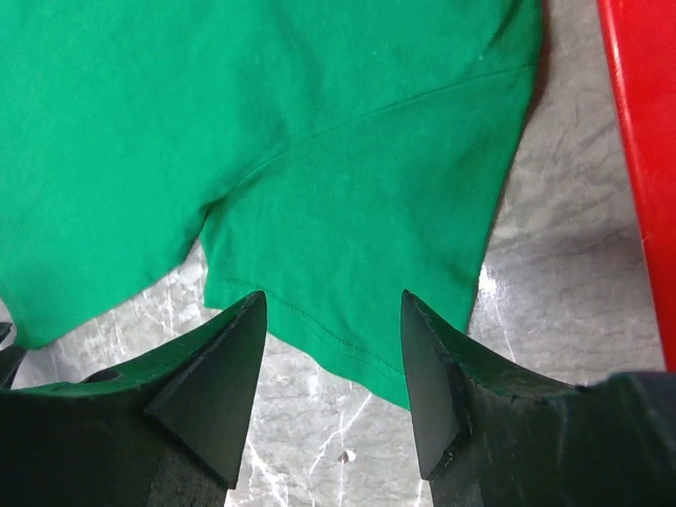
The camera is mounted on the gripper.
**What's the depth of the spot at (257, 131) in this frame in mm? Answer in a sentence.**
The estimated depth of the spot at (257, 131) from the camera is 226 mm.

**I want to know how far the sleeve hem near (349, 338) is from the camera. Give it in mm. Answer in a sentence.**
The distance between the lens and the sleeve hem near (349, 338) is 233 mm.

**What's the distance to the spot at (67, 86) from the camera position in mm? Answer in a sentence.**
The z-distance from the camera to the spot at (67, 86) is 299 mm.

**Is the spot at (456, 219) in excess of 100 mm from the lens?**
yes

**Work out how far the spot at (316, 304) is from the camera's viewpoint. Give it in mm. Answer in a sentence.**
Looking through the camera, the spot at (316, 304) is about 239 mm away.

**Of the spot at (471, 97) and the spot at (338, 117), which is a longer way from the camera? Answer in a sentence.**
Between the spot at (471, 97) and the spot at (338, 117), the object deeper in the scene is the spot at (338, 117).

